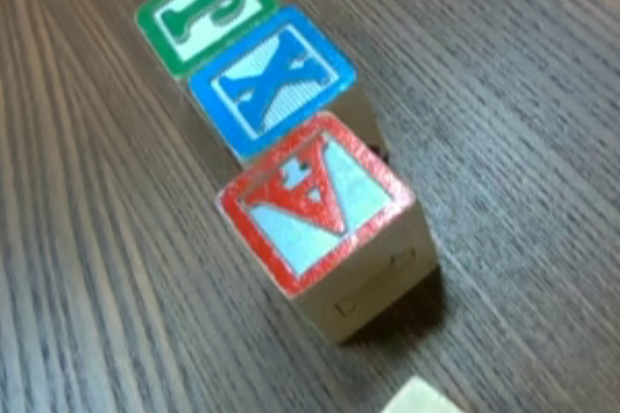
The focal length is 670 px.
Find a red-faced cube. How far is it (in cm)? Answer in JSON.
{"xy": [319, 205], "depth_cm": 12.5}
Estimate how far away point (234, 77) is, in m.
0.15
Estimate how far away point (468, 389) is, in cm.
13.1
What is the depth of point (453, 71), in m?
0.16
